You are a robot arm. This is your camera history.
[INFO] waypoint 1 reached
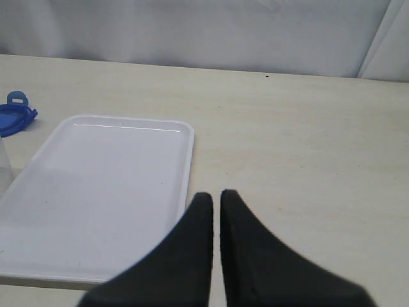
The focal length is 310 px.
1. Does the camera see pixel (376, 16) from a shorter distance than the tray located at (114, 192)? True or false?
False.
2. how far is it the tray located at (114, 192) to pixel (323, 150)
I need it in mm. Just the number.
310
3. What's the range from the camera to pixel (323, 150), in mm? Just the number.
482
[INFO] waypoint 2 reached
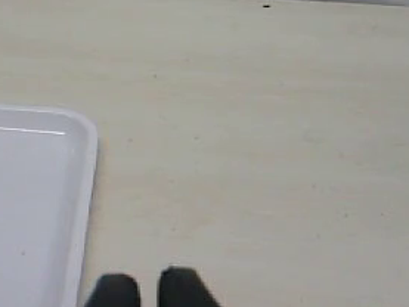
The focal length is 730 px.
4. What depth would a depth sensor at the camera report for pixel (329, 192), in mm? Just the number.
479
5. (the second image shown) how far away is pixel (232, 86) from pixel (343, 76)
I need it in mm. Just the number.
97
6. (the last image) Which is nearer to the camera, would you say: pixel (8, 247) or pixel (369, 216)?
pixel (8, 247)
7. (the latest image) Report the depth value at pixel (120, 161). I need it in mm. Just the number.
481
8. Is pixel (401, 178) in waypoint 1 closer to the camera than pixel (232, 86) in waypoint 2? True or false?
True.
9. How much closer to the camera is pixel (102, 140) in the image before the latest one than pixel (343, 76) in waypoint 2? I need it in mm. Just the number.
142
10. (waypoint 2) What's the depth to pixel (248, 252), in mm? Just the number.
422
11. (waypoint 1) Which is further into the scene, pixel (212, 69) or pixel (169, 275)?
pixel (212, 69)
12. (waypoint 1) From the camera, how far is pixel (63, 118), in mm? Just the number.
521
